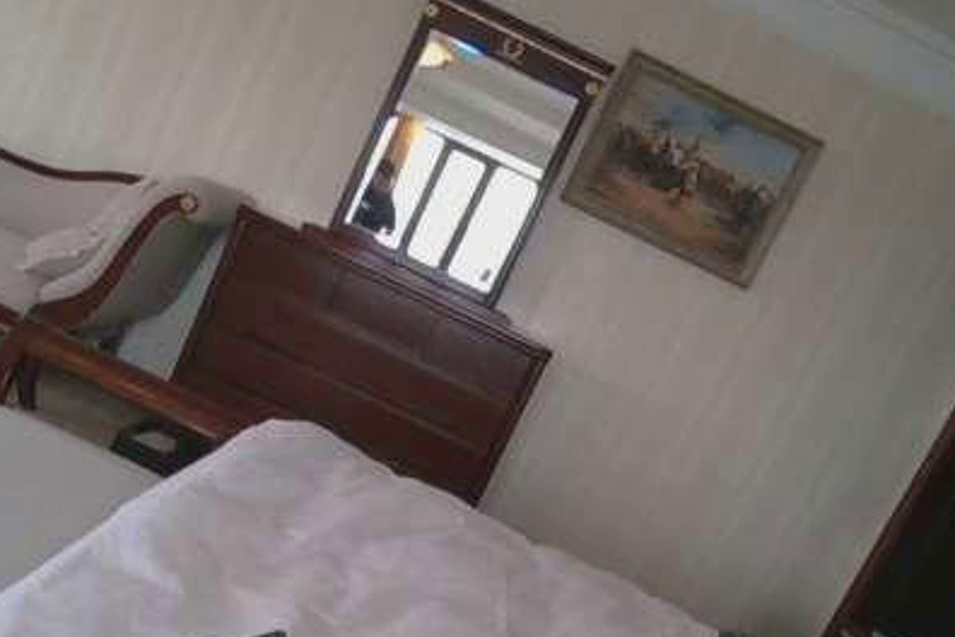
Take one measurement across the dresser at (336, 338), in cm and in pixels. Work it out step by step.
True size ≈ 115.0 cm
Opposite edges: (211, 287), (519, 414)
Apparent size = sqrt((519 - 211)^2 + (414 - 287)^2) = 333 px
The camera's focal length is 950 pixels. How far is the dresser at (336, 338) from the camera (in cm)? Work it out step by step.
Depth = focal length * true size / apparent size = 950 * 115.0 / 333 = 328.1 cm
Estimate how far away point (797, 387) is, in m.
3.729
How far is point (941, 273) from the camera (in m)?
3.642
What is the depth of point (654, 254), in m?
3.656
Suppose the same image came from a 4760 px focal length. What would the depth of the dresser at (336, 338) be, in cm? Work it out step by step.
Depth = focal length * true size / apparent size = 4760 * 115.0 / 333 = 1643.8 cm
